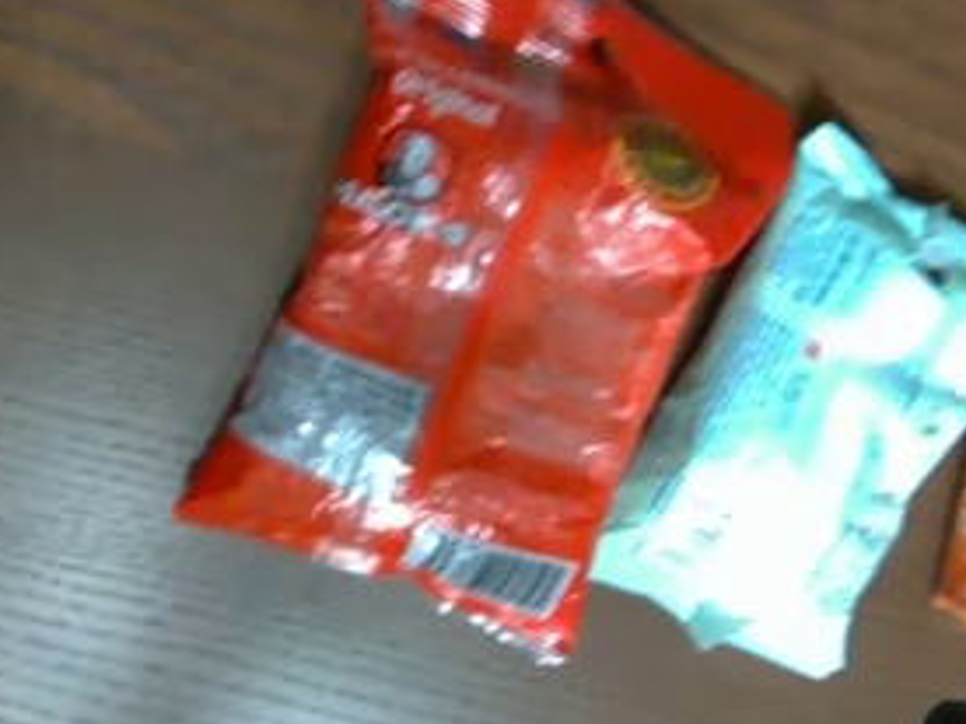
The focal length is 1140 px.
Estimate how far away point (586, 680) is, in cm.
32.7
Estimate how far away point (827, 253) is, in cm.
28.1
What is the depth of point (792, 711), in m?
0.34
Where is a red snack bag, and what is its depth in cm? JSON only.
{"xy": [561, 162], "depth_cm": 25.9}
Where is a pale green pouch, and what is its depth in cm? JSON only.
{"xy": [873, 337], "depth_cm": 28.5}
